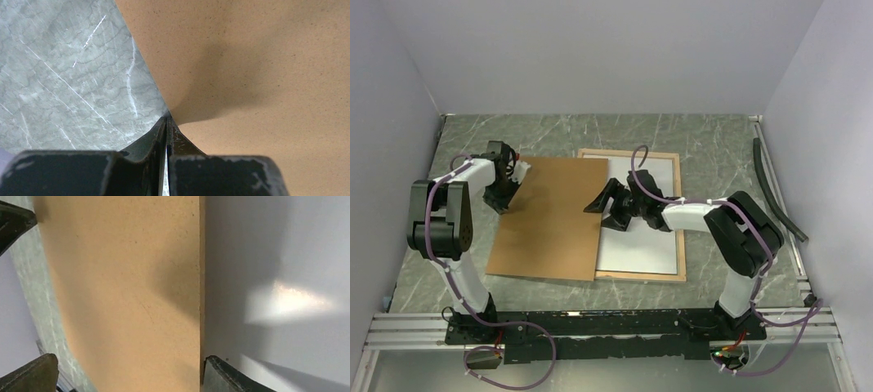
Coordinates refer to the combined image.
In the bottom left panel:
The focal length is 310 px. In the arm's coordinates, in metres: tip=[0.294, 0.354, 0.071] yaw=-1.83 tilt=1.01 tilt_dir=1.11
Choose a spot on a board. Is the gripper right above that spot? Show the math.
Board: pixel (133, 280)
Where the gripper would land: (183, 336)
Gap right in the picture ≈ -0.051 m
Gap up in the picture ≈ 0.006 m
Picture right, in the arm's axes = (cos(yaw), sin(yaw)) = (cos(-1.83), sin(-1.83)) = (-0.256, -0.967)
Picture up, in the arm's axes = (-sin(yaw), cos(yaw)) = (0.967, -0.256)
Move = gap right × picture right + gap up × picture up = -0.051 × (-0.256, -0.967) + 0.006 × (0.967, -0.256) = (0.019, 0.048) m
Goal = tip + move = (0.294, 0.354) + (0.019, 0.048) = (0.313, 0.402) m
Length of the move = √(0.019² + 0.048²) = 0.052 m
Lined up (within 0.02 m)? 0.052 ≥ 0.02, so no
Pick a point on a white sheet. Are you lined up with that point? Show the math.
White sheet: pixel (335, 259)
Where the gripper would land: (183, 336)
Gap right in the picture ≈ 0.045 m
Gap up in the picture ≈ 0.057 m
Picture right, in the arm's axes = (cos(yaw), sin(yaw)) = (cos(-1.83), sin(-1.83)) = (-0.256, -0.967)
Picture up, in the arm's axes = (-sin(yaw), cos(yaw)) = (0.967, -0.256)
Move = gap right × picture right + gap up × picture up = 0.045 × (-0.256, -0.967) + 0.057 × (0.967, -0.256) = (0.044, -0.058) m
Goal = tip + move = (0.294, 0.354) + (0.044, -0.058) = (0.338, 0.296) m
Length of the move = √(0.044² + (-0.058)²) = 0.073 m
Lined up (within 0.02 m)? 0.073 ≥ 0.02, so no
